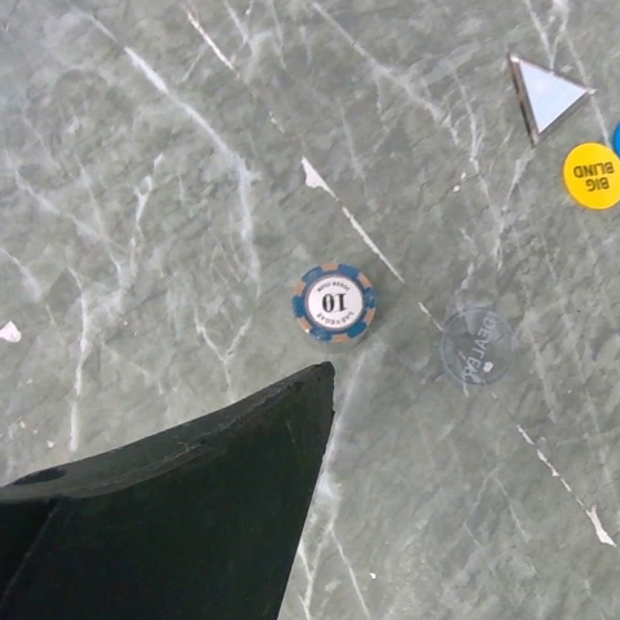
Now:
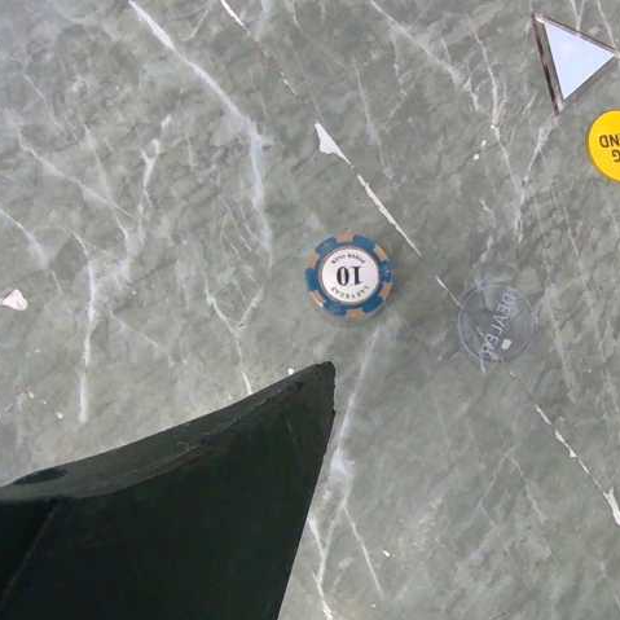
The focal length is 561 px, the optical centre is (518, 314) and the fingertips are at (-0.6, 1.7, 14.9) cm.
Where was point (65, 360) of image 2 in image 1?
[56, 390]
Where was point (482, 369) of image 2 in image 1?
[465, 391]
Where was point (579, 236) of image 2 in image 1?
[556, 262]
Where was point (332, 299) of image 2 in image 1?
[317, 325]
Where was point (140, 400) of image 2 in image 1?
[130, 428]
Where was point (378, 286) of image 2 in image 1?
[362, 312]
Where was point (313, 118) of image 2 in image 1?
[300, 154]
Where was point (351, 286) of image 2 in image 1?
[336, 312]
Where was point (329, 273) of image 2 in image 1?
[315, 300]
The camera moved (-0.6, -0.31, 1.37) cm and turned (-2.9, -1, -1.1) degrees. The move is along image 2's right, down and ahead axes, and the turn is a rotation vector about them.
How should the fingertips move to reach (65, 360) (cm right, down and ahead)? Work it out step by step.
Same point in image 1: (56, 390)
Lens distortion: small
With the camera's turn undone = (56, 390) rotated by (2.9, 1, 1.1) degrees = (73, 352)
Parallax in x = 73 − 65 = 8 px, too small to triangulate
Estimated depth ≈ 28.4 cm
Right of the camera ≈ -23.3 cm
Down from the camera ≈ 2.4 cm
From the fingertips = (right, down, depth) − fingertips = (-23.3, 2.4, 28.4) − (-0.6, 1.7, 14.9) = (-22.7, 0.7, 13.5) cm
Between the fingers? no
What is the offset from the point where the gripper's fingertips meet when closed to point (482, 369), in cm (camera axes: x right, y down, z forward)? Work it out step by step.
Same point in image 1: (465, 391)
Lens distortion: small
With the camera's turn undone = (465, 391) rotated by (2.9, 1, 1.1) degrees = (474, 361)
Parallax in x = 474 − 482 = -8 px, too small to triangulate
Estimated depth ≈ 35.2 cm
Right of the camera = (x − centre x) × depth / focal length = (482 − 518) × 35.2 / 561 = -2.3 cm
Down from the camera = (y − centre y) × depth / focal length = (369 − 314) × 35.2 / 561 = 3.5 cm
From the fingertips = (right, down, depth) − fingertips = (-2.3, 3.5, 35.2) − (-0.6, 1.7, 14.9) = (-1.7, 1.8, 20.3) cm
Between the fingers? no
